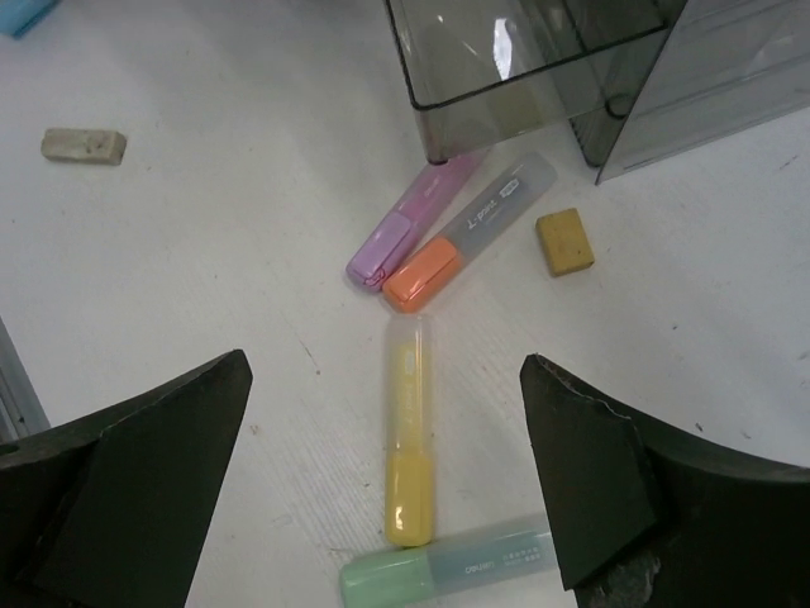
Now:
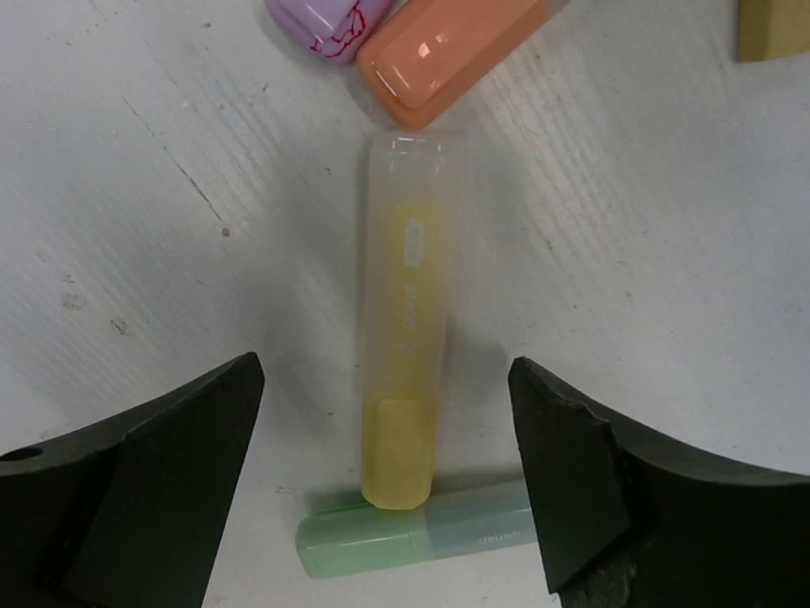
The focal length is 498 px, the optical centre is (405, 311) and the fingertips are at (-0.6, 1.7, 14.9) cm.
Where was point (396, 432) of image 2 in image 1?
[405, 475]
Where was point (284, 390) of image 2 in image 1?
[337, 469]
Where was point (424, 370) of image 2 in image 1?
[420, 436]
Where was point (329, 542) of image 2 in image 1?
[363, 577]
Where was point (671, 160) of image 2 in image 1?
[536, 321]
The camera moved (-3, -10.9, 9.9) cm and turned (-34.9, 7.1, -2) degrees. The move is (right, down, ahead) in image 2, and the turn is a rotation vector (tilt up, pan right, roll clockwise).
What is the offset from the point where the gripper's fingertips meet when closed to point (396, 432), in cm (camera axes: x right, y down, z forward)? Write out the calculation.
Same point in image 1: (405, 475)
Lens distortion: small
Corrected for the turn = (405, 475) rotated by (34.9, -7.1, 2) degrees = (341, 160)
Shift in y = 160 - 432 = -272 px
Pixels from centre = 160 - 311 = -151 px
Depth = (focal length * move down - pixels from centre * move ahead) / shift = (498 * (-10.9) - (-151) * 9.9) / (-272) = (-5428.2 - (-1494.9)) / (-272) = -3933.3 / (-272) = 14.5 cm
Right of the camera = (x - centre x) * depth / focal length = (396 - 405) * 14.5 / 498 = -0.3 cm
Down from the camera = (y - centre y) * depth / focal length = (432 - 311) * 14.5 / 498 = 3.5 cm
Offset = (right, down, depth) - fingertips = (-0.3, 3.5, 14.5) - (-0.6, 1.7, 14.9) = (0.3, 1.8, -0.4) cm
Between the fingers? yes
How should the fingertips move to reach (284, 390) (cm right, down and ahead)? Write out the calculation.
Same point in image 1: (337, 469)
Lens distortion: small
Corrected for the turn = (337, 469) rotated by (34.9, -7.1, 2) degrees = (271, 152)
Shift in y = 152 - 390 = -238 px
Pixels from centre = 152 - 311 = -159 px
Depth = (focal length * move down - pixels from centre * move ahead) / shift = (498 * (-10.9) - (-159) * 9.9) / (-238) = (-5428.2 - (-1574.1)) / (-238) = -3854.1 / (-238) = 16.2 cm
Right of the camera = (x - centre x) * depth / focal length = (284 - 405) * 16.2 / 498 = -3.9 cm
Down from the camera = (y - centre y) * depth / focal length = (390 - 311) * 16.2 / 498 = 2.6 cm
Offset = (right, down, depth) - fingertips = (-3.9, 2.6, 16.2) - (-0.6, 1.7, 14.9) = (-3.3, 0.9, 1.3) cm
Between the fingers? maybe
